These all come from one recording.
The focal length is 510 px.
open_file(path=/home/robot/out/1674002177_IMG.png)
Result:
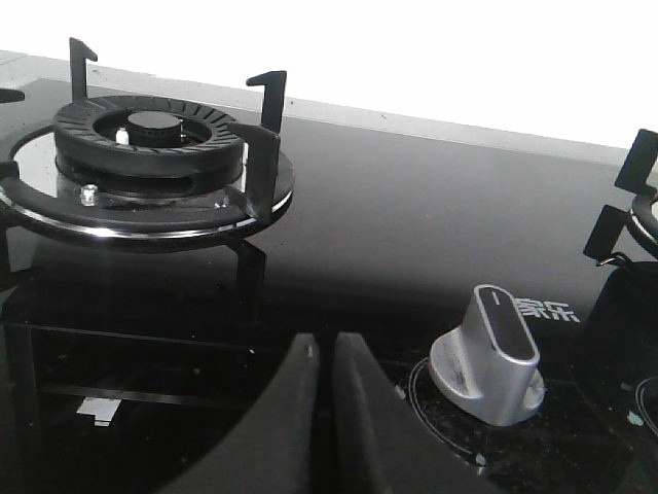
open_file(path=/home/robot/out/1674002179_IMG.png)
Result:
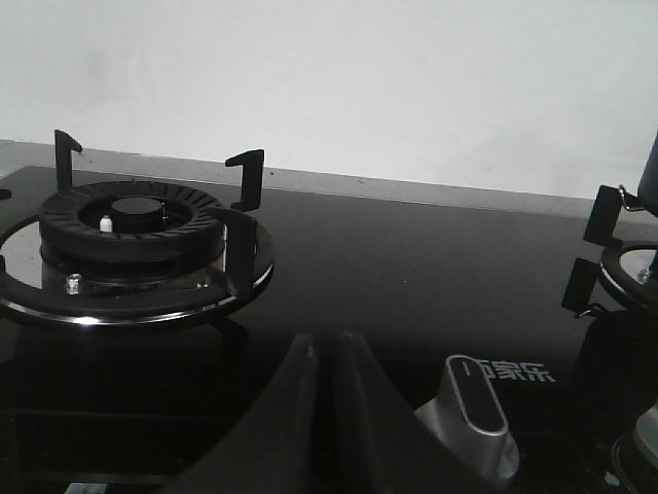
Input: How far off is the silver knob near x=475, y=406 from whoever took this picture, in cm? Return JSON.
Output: {"answer_cm": 17.9}
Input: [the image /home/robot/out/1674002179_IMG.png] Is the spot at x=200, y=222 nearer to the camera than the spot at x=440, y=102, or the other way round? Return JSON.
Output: {"answer": "spot at x=200, y=222"}
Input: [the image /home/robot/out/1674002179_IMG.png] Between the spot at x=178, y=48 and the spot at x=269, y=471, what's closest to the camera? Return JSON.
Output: {"answer": "spot at x=269, y=471"}
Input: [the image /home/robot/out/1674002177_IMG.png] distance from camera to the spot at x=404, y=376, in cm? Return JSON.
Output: {"answer_cm": 20.2}
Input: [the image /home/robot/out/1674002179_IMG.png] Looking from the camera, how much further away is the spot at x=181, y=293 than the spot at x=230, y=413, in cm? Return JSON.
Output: {"answer_cm": 6.7}
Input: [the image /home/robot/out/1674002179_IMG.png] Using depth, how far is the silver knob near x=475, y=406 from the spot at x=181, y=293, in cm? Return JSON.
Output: {"answer_cm": 17.3}
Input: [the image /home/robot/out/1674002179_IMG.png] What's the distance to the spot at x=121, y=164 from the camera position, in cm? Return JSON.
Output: {"answer_cm": 54.9}
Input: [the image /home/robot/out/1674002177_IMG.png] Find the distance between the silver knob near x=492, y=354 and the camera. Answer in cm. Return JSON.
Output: {"answer_cm": 16.6}
